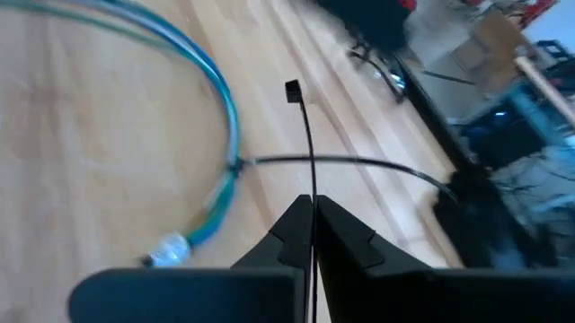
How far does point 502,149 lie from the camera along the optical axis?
248.9 cm

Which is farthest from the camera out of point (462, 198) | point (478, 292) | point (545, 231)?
point (545, 231)

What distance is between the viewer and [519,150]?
242.0cm

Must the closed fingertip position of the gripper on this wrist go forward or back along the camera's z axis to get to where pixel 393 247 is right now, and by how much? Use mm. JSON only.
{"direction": "back", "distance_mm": 42}

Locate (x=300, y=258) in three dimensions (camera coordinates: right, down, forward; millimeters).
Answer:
(3, 21, 61)

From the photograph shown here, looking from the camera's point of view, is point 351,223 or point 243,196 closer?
point 351,223

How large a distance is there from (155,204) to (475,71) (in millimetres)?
4392

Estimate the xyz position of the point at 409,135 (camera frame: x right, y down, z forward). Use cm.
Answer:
(15.3, -3.1, 36.2)

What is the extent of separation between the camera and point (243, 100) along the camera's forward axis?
234 millimetres

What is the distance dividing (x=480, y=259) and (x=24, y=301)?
32.4 cm

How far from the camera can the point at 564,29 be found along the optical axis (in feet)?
9.421

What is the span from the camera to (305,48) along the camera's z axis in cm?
34.0

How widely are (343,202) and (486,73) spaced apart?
13.907ft

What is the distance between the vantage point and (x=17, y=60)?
6.13 inches

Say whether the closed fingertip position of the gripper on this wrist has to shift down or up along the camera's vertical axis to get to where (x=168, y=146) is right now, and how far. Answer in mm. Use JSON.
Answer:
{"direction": "up", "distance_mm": 26}

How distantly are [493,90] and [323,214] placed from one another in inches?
166.62

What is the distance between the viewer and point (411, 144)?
353 millimetres

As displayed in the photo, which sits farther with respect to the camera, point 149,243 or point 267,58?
point 267,58

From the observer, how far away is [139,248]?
13.8 cm

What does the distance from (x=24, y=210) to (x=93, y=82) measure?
8.5cm

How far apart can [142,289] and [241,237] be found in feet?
0.458

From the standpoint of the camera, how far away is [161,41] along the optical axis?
0.220 metres

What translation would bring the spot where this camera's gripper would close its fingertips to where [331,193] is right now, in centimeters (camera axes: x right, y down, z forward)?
(2.5, 0.8, 12.1)

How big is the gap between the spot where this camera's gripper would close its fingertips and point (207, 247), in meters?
0.076

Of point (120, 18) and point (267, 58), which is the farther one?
point (267, 58)

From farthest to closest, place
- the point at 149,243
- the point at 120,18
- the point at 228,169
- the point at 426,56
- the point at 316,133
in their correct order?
the point at 426,56 → the point at 316,133 → the point at 120,18 → the point at 228,169 → the point at 149,243

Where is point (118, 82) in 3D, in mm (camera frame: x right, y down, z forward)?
(-106, -49, 182)
